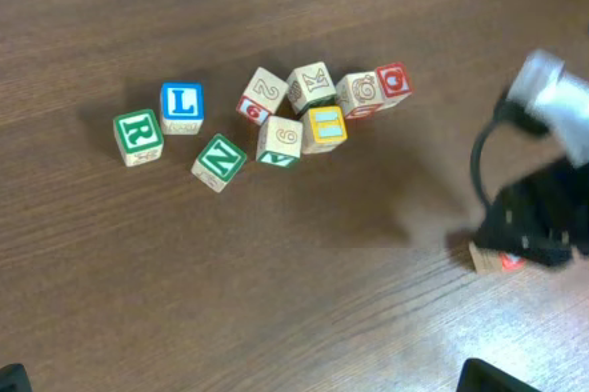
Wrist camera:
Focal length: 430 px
* **the blue-faced cube near <183, 107> real width (cm):** 3.1
